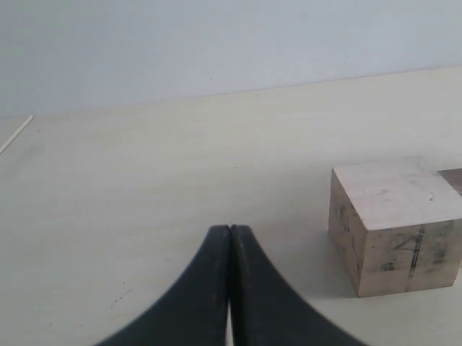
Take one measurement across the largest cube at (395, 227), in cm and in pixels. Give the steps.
True size ≈ 10.9 cm
Endpoints: (395, 161), (395, 293)
Apparent size = 293 - 161 = 132 px
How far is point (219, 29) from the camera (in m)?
0.61
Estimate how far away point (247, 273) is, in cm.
8.5
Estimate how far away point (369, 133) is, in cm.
48.8
